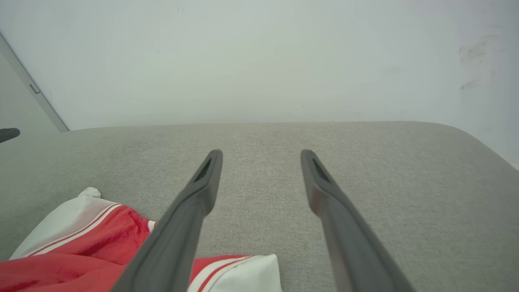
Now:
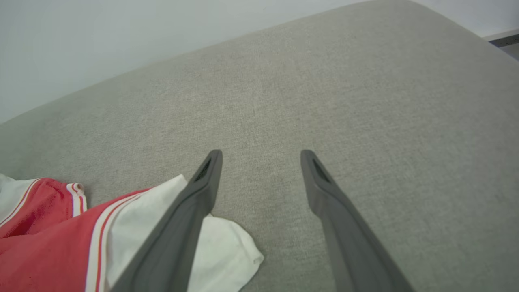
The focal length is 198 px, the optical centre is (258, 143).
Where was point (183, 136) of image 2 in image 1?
[259, 207]
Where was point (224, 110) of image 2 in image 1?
[298, 193]
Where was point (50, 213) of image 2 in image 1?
[124, 243]
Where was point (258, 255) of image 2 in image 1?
out of view
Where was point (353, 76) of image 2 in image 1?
[419, 196]
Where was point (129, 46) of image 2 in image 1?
[207, 101]
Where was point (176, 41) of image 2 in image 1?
[246, 107]
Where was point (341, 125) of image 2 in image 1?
[411, 244]
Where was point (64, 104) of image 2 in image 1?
[144, 135]
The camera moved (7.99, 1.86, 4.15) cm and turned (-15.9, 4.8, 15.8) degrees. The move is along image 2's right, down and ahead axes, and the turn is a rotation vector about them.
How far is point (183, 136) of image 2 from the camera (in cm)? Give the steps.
Same point in image 1: (259, 207)
Lens distortion: small
Corrected for the turn = (259, 207) rotated by (15.9, -4.8, -15.8) degrees = (252, 150)
Parallax in x = 252 − 183 = 69 px
Pixels from centre = 252 − 258 = -6 px
Depth = (focal length × move right − pixels from centre × move ahead) ÷ parallax = (198 × 7.99 − (-6) × 4.15) ÷ 69 = (1582.02 − (-24.9)) ÷ 69 = 1606.92 ÷ 69 = 23.3 cm
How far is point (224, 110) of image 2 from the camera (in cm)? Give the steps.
Same point in image 1: (298, 193)
Lens distortion: small
Corrected for the turn = (298, 193) rotated by (15.9, -4.8, -15.8) degrees = (285, 127)
Parallax in x = 285 − 224 = 61 px
Pixels from centre = 285 − 258 = 27 px
Depth = (focal length × move right − pixels from centre × move ahead) ÷ parallax = (198 × 7.99 − 27 × 4.15) ÷ 61 = (1582.02 − 112.05) ÷ 61 = 1469.97 ÷ 61 = 24.1 cm
